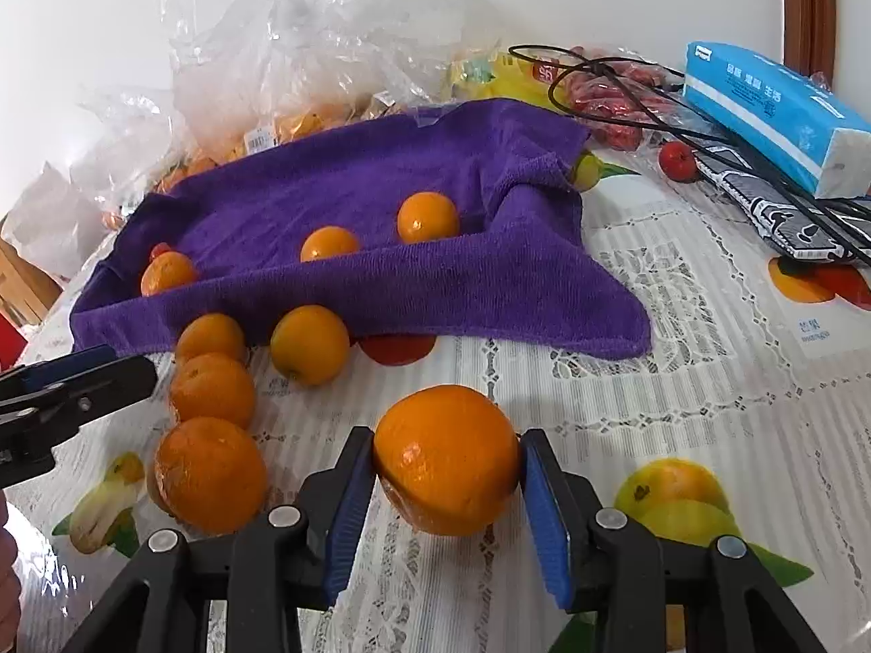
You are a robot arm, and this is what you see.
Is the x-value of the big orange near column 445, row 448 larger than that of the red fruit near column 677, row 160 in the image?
No.

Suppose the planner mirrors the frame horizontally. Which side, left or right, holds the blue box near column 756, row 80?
Left.

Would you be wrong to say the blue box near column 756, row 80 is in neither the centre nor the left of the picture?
No.

